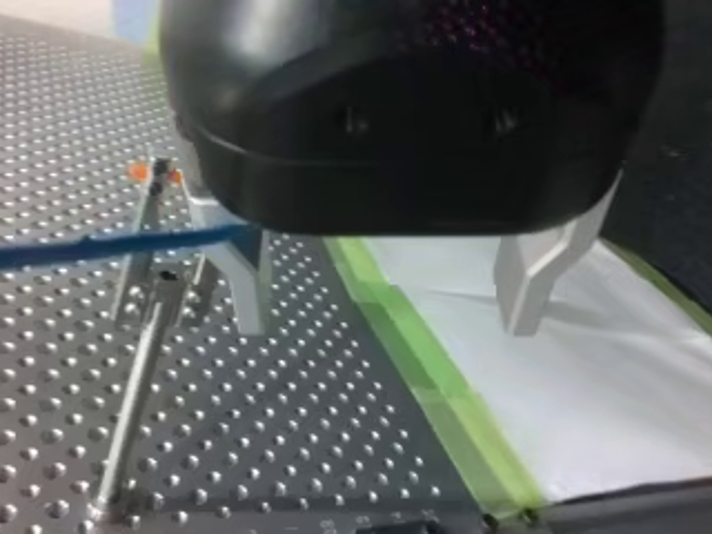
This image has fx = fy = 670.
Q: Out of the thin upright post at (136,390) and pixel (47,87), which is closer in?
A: the thin upright post at (136,390)
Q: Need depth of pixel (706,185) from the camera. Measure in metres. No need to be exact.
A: around 0.75 m
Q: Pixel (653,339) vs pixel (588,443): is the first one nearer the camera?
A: no
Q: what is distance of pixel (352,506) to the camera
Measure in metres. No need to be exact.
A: around 0.34 m
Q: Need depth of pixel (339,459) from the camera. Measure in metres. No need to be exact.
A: around 0.36 m
